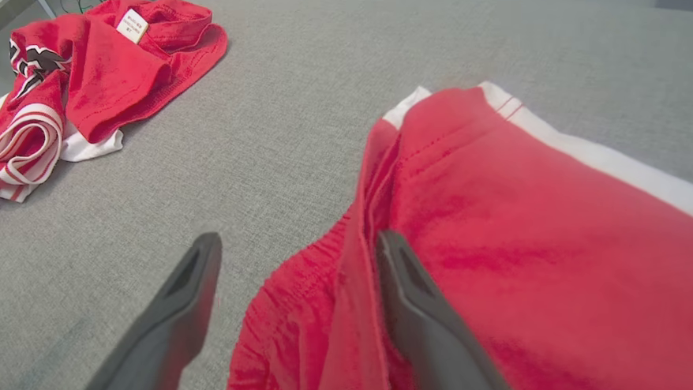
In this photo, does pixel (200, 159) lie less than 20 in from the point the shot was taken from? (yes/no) yes
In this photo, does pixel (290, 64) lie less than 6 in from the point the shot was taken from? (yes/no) no
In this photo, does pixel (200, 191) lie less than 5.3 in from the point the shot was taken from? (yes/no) no
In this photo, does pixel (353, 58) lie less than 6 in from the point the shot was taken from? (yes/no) no
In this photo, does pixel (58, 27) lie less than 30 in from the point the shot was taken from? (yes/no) yes
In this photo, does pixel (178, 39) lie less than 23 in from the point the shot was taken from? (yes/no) yes
